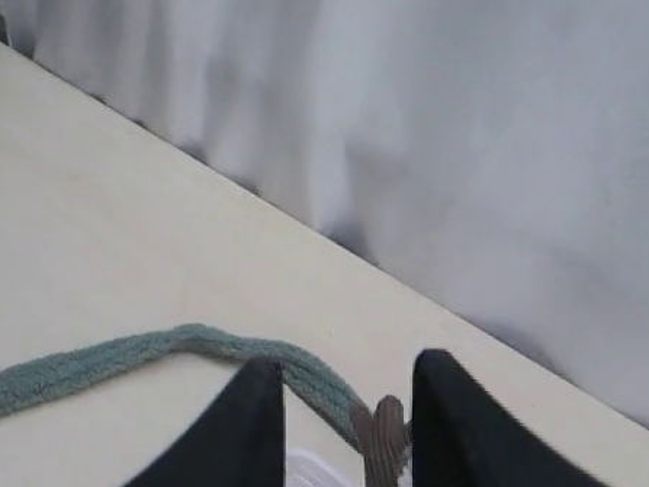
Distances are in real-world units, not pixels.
dist point column 495, row 140 to point column 545, row 282 - 14 centimetres.
point column 132, row 191 range from camera - 73 centimetres.
point column 360, row 10 camera depth - 61 centimetres.
point column 92, row 454 depth - 51 centimetres.
point column 537, row 51 depth (from camera) - 55 centimetres.
point column 495, row 140 range from camera - 61 centimetres.
